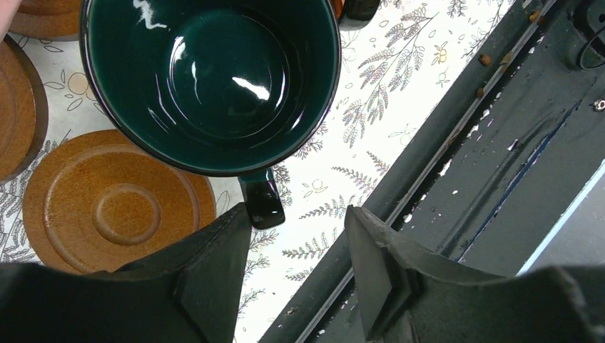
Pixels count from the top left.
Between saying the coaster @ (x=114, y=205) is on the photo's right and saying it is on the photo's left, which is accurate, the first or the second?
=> the second
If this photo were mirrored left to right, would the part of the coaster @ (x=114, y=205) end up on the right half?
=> yes
